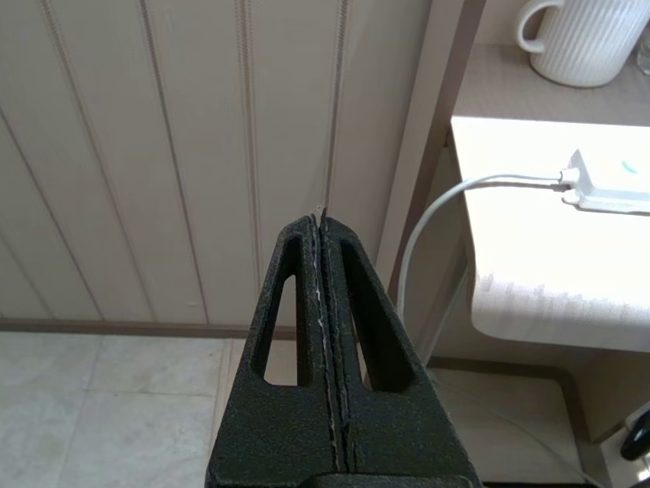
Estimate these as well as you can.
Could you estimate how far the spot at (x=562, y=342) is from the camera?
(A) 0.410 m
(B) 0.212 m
A
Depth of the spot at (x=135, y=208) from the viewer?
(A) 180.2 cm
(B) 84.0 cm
B
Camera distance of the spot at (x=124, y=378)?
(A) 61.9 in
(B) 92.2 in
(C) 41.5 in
C
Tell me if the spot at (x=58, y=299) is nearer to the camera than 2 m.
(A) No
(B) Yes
B
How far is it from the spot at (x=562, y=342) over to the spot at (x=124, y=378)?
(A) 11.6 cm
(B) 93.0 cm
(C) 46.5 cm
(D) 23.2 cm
B
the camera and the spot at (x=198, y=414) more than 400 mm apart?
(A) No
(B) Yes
B
